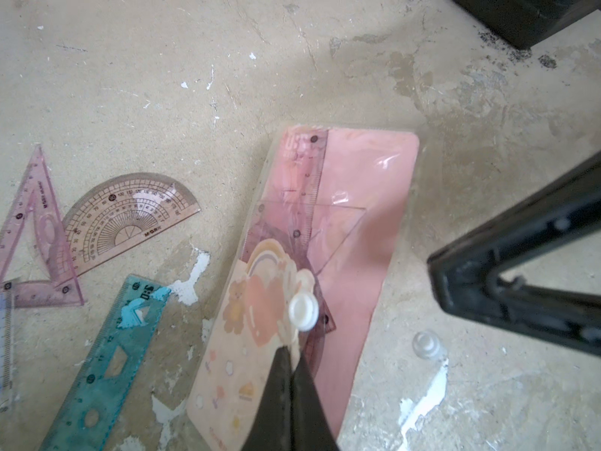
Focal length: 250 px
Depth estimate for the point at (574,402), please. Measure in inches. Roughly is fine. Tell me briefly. I'd estimate 6 inches.
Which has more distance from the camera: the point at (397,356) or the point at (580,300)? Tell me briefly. Probably the point at (397,356).
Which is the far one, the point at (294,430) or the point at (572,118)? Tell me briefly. The point at (572,118).
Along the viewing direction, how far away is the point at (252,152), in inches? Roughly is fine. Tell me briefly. That's 8 inches.
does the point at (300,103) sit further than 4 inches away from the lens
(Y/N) Y
